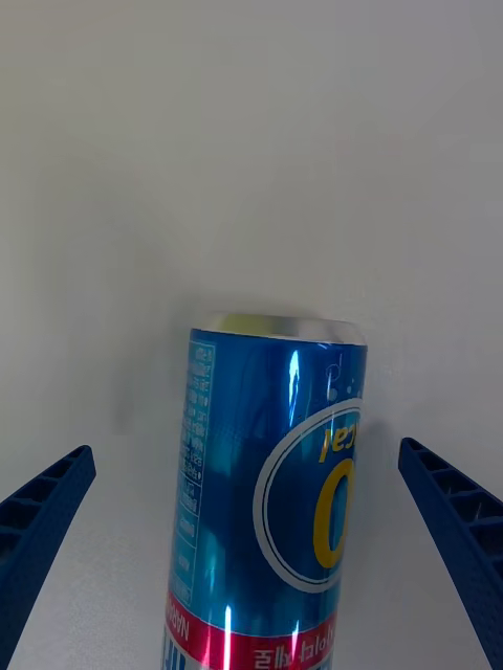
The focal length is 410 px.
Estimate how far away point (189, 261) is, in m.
0.148
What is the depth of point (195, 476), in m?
0.110
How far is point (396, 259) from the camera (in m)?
0.145
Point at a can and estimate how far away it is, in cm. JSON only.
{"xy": [275, 492], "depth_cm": 10.2}
